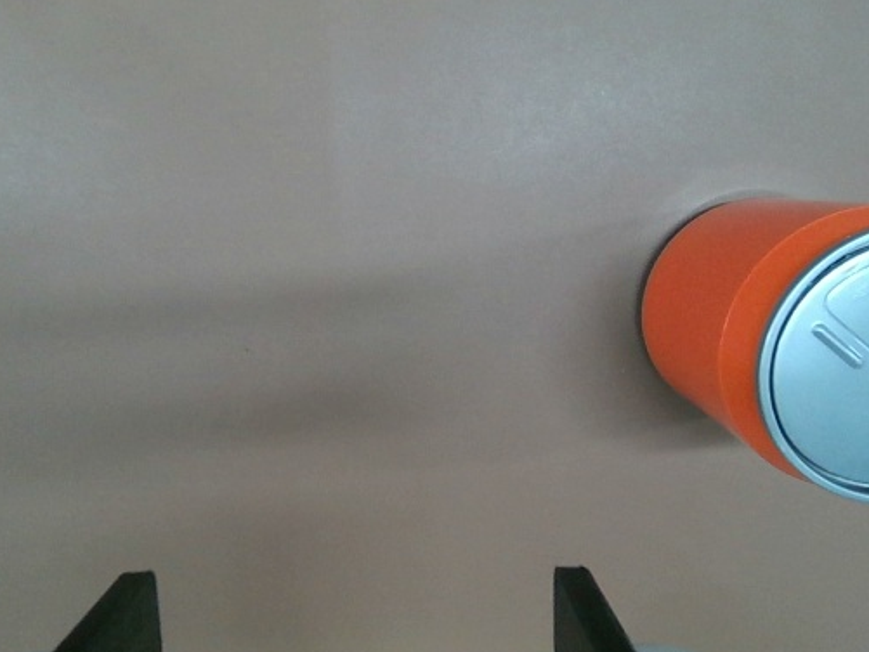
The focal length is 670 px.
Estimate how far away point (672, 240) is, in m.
0.548
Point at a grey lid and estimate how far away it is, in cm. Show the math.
Position in the image: (857, 344)
Opposite edges: (855, 238), (855, 496)
Size in pixels = 496 − 238 = 258 px
True size ≈ 15.1 cm
Distance = focal length × true size / size in pixels = 670 × 15.1 / 258 = 39.2 cm
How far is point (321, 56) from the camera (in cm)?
54.9
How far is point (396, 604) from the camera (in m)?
0.648
